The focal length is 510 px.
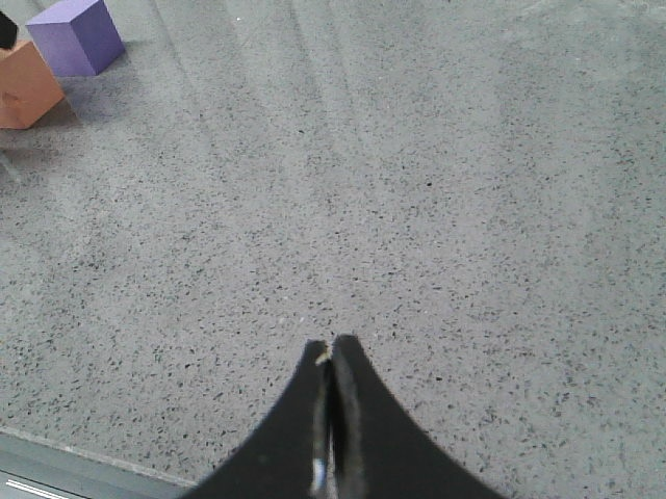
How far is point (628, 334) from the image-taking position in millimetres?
246

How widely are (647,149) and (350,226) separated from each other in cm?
20.0

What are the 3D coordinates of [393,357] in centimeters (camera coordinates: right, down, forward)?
(3.2, 6.0, 25.8)

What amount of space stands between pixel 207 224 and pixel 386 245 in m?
0.127

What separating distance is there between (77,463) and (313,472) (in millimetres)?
229

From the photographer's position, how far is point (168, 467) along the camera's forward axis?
237mm

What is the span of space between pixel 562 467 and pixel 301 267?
168 millimetres

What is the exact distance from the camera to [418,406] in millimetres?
237

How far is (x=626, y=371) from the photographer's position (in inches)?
9.19

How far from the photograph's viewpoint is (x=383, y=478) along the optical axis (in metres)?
0.064

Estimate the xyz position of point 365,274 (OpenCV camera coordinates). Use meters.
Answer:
(0.021, 0.022, 0.299)

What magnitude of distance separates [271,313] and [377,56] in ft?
0.997

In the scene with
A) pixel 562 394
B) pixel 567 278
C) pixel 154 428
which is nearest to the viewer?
pixel 562 394

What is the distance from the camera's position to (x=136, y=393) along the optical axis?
0.877 feet

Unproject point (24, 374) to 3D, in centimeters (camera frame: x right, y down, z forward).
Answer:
(-17.0, 7.7, 28.8)

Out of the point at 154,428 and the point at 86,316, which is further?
the point at 86,316

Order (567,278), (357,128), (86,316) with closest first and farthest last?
(567,278) < (86,316) < (357,128)

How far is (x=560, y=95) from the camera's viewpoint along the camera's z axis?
15.53 inches

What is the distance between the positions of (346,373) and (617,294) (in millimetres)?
221

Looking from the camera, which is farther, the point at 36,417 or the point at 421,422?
the point at 36,417

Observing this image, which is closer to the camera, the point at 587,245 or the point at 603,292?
the point at 603,292

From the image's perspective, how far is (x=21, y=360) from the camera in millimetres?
296

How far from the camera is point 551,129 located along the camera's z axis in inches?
14.45
